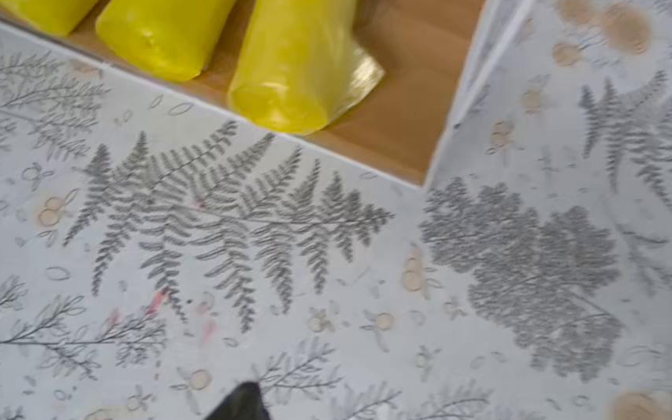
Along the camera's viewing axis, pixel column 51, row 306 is 12 inches out.
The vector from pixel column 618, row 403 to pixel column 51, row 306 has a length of 11 inches.
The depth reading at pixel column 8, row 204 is 12 inches.
